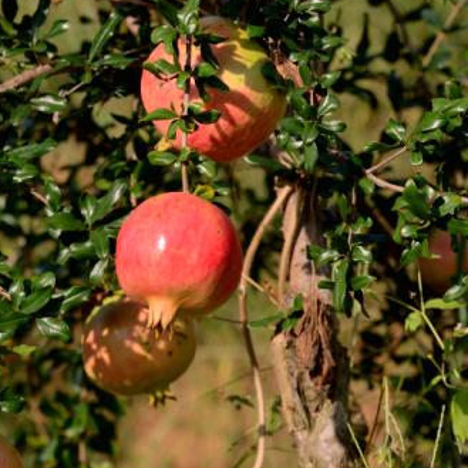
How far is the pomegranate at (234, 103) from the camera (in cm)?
207.5
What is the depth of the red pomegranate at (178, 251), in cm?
204.1
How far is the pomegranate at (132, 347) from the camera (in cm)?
221.5
